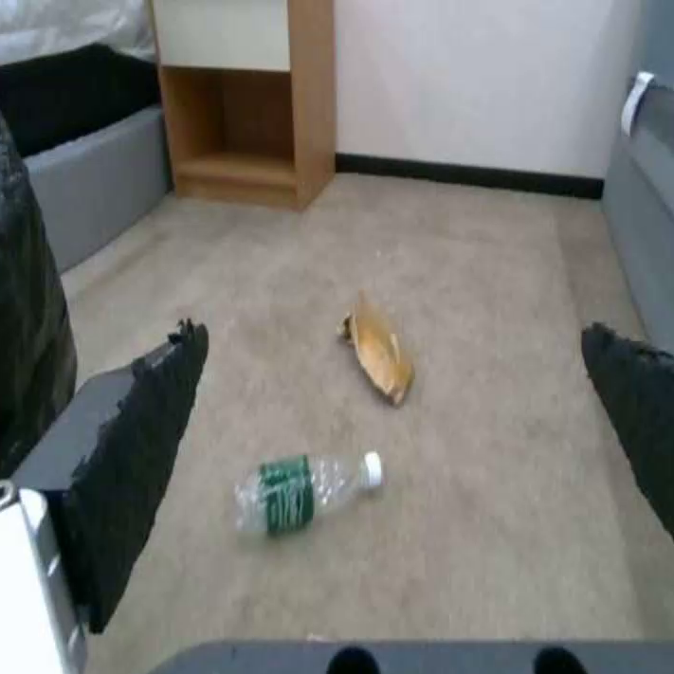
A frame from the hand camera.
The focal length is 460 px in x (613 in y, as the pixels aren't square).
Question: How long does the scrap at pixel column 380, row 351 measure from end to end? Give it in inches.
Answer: I'd put the scrap at pixel column 380, row 351 at 6.3 inches.

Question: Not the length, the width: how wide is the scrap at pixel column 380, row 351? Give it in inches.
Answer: Just about 2.8 inches.

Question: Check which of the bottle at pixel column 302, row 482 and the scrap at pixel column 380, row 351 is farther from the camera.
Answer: That would be the scrap.

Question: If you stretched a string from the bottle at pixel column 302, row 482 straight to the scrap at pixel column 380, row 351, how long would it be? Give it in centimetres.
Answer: ~26.3 centimetres

